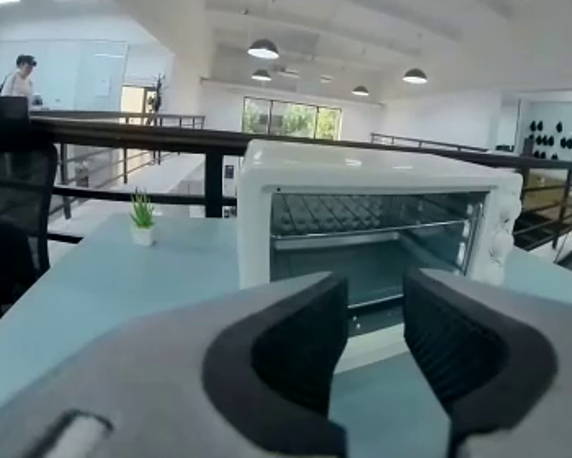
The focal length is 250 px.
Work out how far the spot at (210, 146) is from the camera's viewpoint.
79.1 centimeters
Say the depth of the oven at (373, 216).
53.7 centimeters
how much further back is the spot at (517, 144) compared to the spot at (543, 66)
164.7 centimeters
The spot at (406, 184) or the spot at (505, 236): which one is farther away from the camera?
the spot at (505, 236)
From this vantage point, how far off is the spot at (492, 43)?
255.4 centimeters
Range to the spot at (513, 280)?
43.1 centimeters
